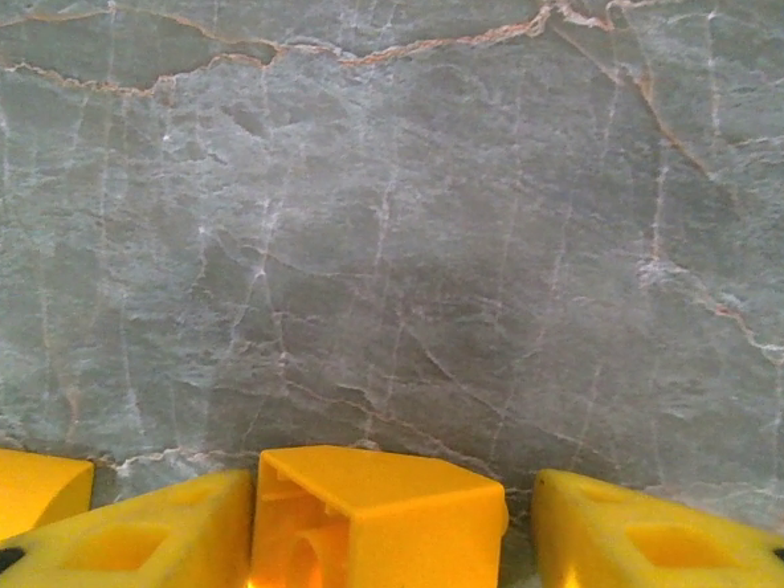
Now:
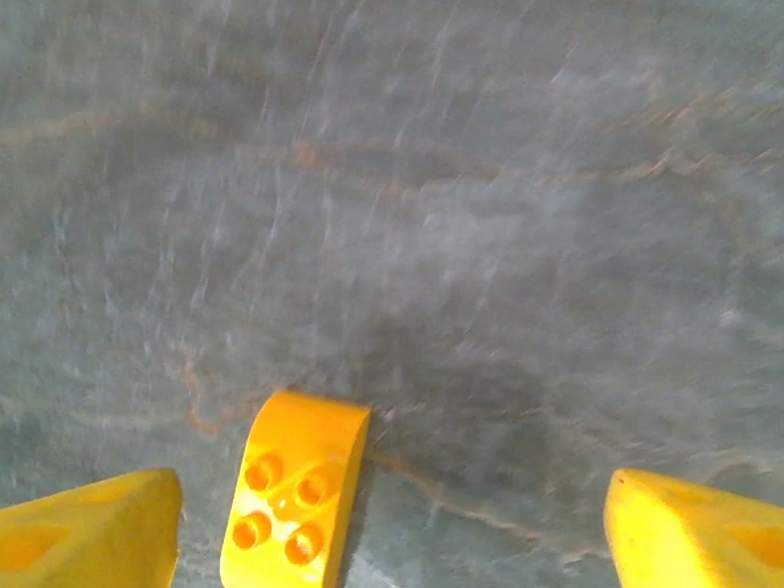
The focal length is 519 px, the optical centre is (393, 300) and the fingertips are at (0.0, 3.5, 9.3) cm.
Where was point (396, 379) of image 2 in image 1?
[132, 411]
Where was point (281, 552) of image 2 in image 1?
out of view
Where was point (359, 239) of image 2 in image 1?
[58, 179]
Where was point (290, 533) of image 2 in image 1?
out of view
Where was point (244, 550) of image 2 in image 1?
out of view
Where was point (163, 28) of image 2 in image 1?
out of view
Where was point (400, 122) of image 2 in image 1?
out of view
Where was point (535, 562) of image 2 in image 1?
out of view
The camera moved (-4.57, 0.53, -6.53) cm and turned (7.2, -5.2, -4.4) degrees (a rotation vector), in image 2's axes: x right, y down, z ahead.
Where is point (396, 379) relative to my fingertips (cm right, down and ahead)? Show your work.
Same point in image 1: (132, 411)
Lens distortion: small
With the camera's turn undone = (132, 411) rotated by (-7.2, 5.2, 4.4) degrees = (171, 456)
Shift in x = 171 − 396 = -225 px
Pixels from centre = 171 − 393 = -222 px
Depth = (focal length × move right − pixels from centre × move ahead) ÷ shift = (519 × (-4.57) − (-222) × (-6.53)) ÷ (-225) = (-2371.83 − 1449.66) ÷ (-225) = -3821.49 ÷ (-225) = 17.0 cm
Right of the camera = (x − centre x) × depth ÷ focal length = (396 − 393) × 17.0 ÷ 519 = 0.1 cm
Down from the camera = (y − centre y) × depth ÷ focal length = (379 − 300) × 17.0 ÷ 519 = 2.6 cm
From the fingertips = (right, down, depth) − fingertips = (0.1, 2.6, 17.0) − (0.0, 3.5, 9.3) = (0.1, -0.9, 7.7) cm
Between the fingers? no
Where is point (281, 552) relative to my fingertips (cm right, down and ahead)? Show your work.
Same point in image 1: out of view, so can't triangulate
Depth ≈ 14.4 cm
Right of the camera = (x − centre x) × depth ÷ focal length = (281 − 393) × 14.4 ÷ 519 = -3.1 cm
Down from the camera = (y − centre y) × depth ÷ focal length = (552 − 300) × 14.4 ÷ 519 = 7.0 cm
From the fingertips = (right, down, depth) − fingertips = (-3.1, 7.0, 14.4) − (0.0, 3.5, 9.3) = (-3.1, 3.5, 5.1) cm
Between the fingers? no
